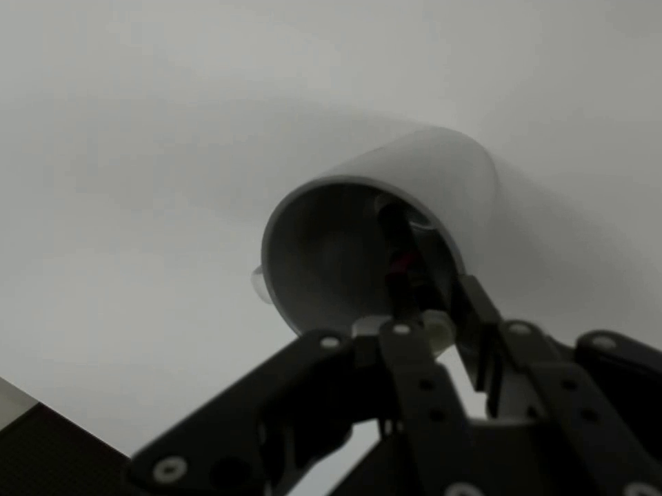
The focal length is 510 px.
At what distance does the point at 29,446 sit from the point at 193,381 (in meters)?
0.581

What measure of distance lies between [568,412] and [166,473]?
6.9cm

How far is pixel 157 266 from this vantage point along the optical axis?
1.404 ft

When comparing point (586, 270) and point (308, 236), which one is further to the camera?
point (586, 270)

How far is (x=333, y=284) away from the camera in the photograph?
0.791 feet

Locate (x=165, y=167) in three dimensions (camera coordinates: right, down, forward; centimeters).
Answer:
(-12.3, -6.0, 37.9)

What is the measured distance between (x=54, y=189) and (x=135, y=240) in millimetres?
86

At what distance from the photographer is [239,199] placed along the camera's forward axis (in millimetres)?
363

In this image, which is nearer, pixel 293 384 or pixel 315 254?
pixel 293 384

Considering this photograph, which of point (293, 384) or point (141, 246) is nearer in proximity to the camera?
point (293, 384)

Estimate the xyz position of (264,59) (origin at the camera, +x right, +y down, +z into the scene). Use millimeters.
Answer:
(-41, -115, 311)

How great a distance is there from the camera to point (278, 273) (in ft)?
0.688

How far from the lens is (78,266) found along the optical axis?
469 millimetres

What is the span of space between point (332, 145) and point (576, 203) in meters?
0.145

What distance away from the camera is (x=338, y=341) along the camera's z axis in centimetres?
12.1

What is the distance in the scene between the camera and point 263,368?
11.1 cm

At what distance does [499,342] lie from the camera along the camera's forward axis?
0.405 ft
